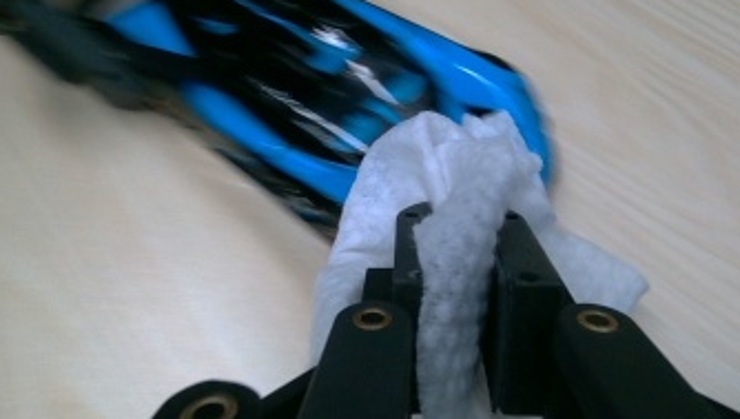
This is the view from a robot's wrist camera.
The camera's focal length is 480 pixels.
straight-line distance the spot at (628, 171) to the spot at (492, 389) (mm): 95
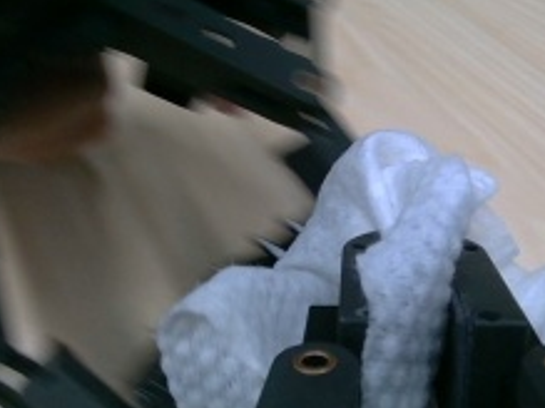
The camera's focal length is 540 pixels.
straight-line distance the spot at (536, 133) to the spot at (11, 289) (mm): 192
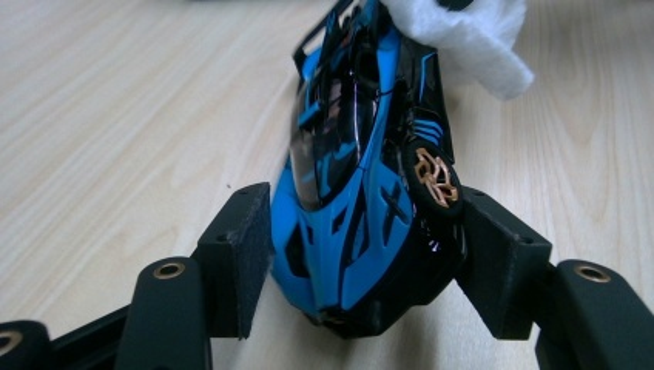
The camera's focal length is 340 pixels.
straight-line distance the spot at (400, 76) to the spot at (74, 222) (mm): 153
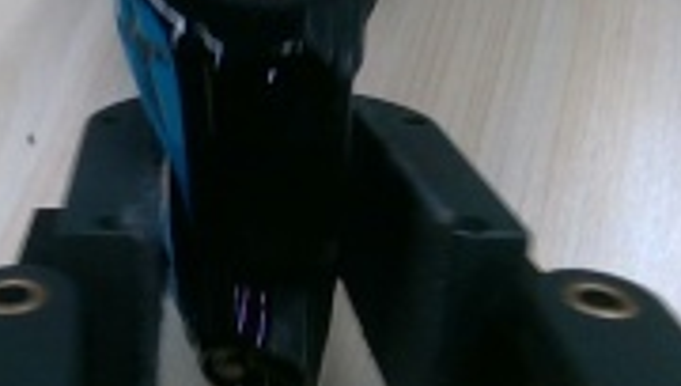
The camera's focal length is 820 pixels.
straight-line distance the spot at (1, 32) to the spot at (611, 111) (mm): 117
